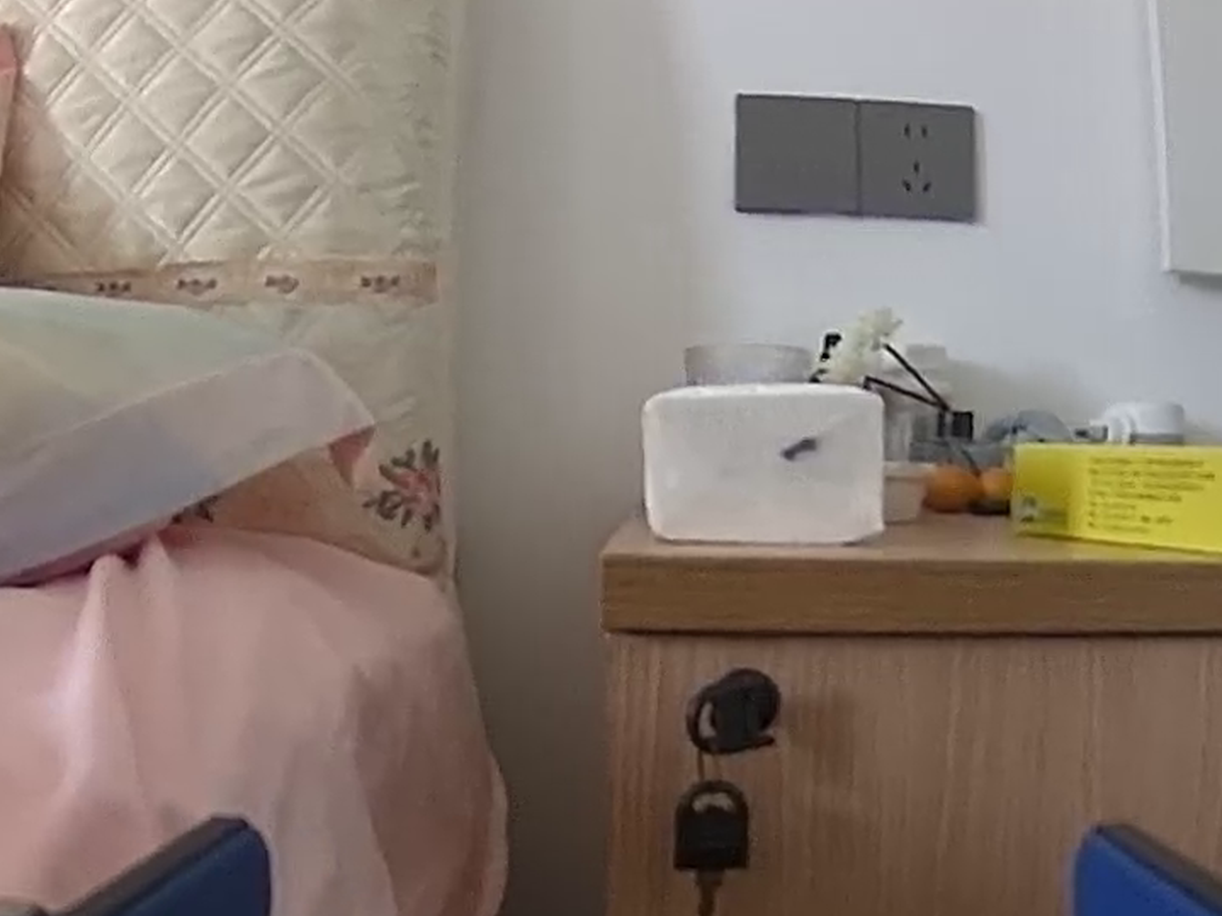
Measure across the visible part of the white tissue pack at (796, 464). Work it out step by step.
Physical span ≈ 9.1 cm
Opposite edges: (643, 464), (884, 464)
Apparent span = 884 - 643 = 241 px
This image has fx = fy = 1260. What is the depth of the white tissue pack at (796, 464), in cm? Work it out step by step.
Depth = focal length * physical span / apparent span = 1260 * 9.1 / 241 = 47.6 cm
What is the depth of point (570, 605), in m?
0.881
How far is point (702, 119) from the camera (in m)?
0.866
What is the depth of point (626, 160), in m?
0.866
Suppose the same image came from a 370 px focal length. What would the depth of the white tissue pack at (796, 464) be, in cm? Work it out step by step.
Depth = focal length * physical span / apparent span = 370 * 9.1 / 241 = 14.0 cm
